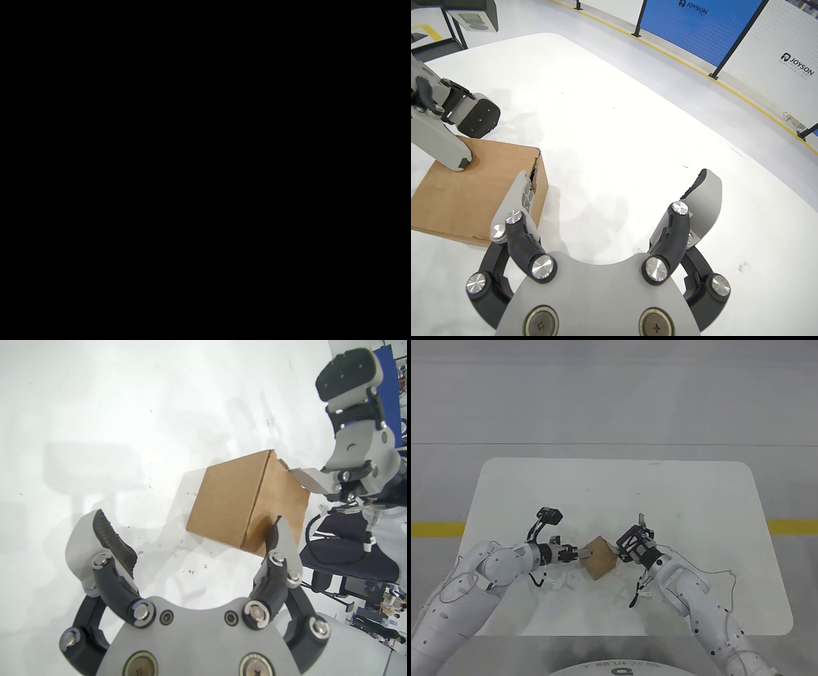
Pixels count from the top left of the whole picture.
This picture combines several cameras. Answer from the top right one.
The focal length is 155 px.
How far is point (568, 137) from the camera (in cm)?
25.6
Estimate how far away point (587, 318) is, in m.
0.048
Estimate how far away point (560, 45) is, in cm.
43.1
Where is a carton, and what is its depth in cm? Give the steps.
Position in the image: (474, 190)
Opposite edges: (471, 243), (487, 140)
Size in the image = √((487 − 471)² + (243 − 140)²) = 104 px
True size ≈ 8.5 cm
Depth = focal length × true size / size in the image = 155 × 8.5 / 104 = 12.7 cm
